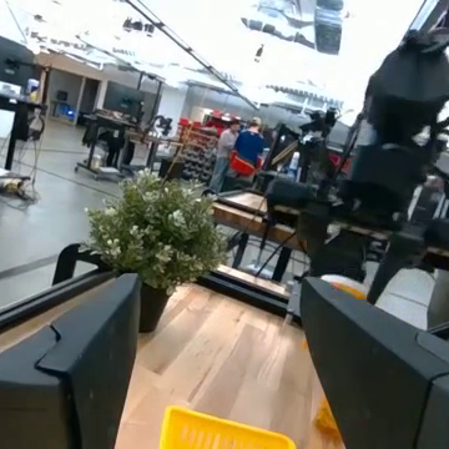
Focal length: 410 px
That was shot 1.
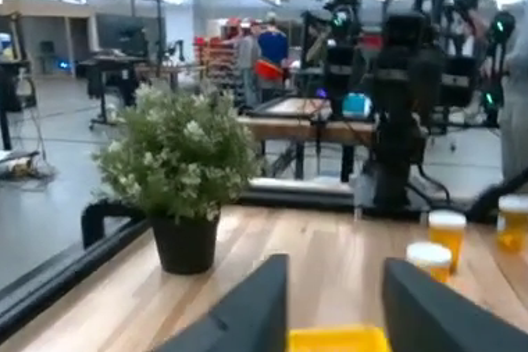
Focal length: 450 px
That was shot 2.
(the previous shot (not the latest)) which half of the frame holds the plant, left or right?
left
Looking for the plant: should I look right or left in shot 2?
left
